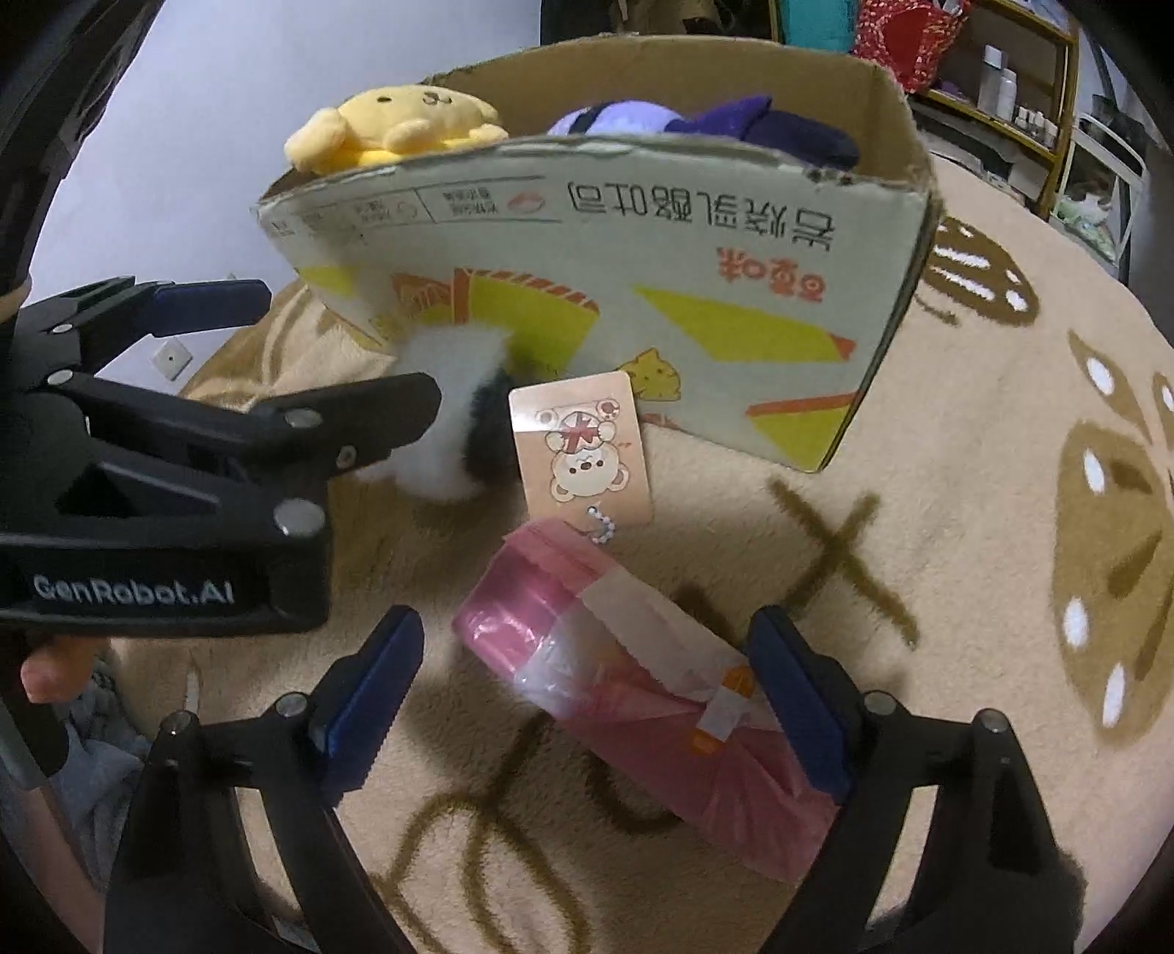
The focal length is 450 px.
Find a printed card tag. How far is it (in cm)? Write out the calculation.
Pixel: (579, 448)
Edges: (519, 465), (641, 444)
Apparent span = √((641 - 519)² + (465 - 444)²) = 124 px
True span ≈ 3.9 cm
Distance = focal length × true span / apparent span = 450 × 3.9 / 124 = 14.2 cm
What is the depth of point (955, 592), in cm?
11.0
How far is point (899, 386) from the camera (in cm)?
14.9
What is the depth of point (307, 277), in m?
0.174
